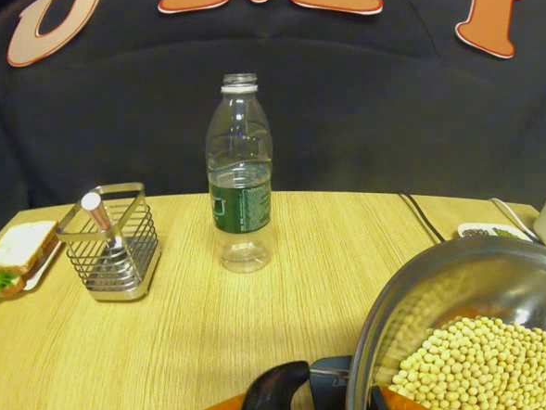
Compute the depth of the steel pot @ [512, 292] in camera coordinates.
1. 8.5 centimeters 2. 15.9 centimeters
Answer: 2. 15.9 centimeters
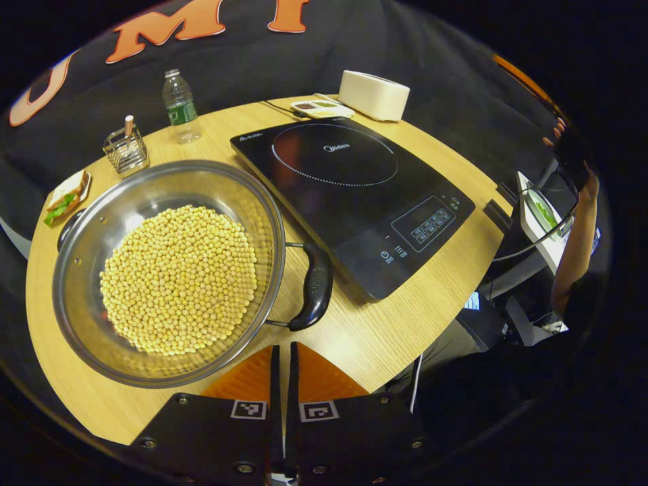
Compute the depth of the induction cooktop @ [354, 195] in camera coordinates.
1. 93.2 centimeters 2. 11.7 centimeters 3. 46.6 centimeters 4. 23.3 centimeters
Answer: 4. 23.3 centimeters
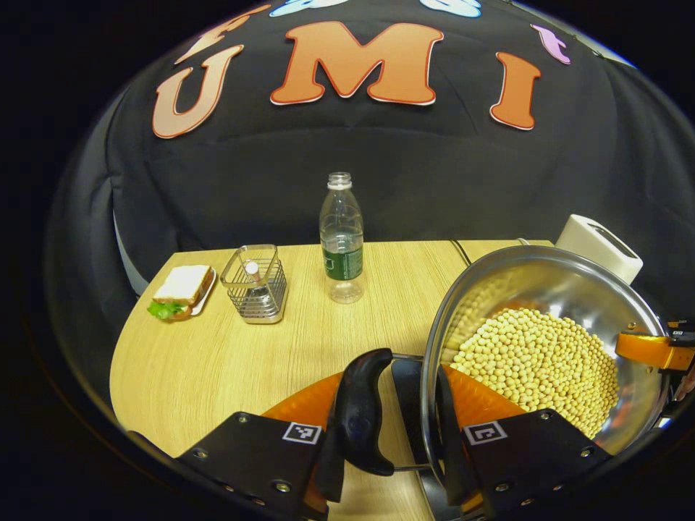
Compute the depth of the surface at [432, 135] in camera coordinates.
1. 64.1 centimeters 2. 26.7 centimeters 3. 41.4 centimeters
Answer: 3. 41.4 centimeters
